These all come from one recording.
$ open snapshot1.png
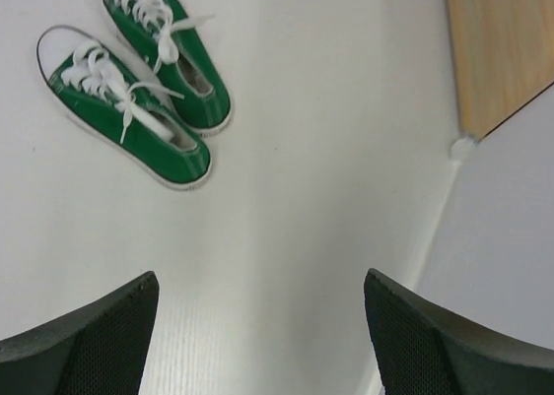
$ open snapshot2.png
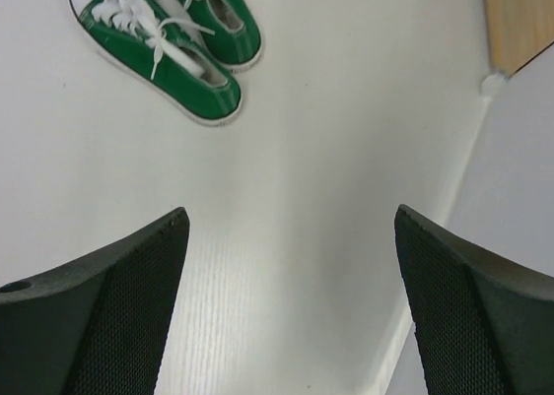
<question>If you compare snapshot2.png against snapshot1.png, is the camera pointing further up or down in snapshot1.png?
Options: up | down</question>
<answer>up</answer>
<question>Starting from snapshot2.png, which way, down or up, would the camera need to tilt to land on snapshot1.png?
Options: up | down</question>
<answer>up</answer>
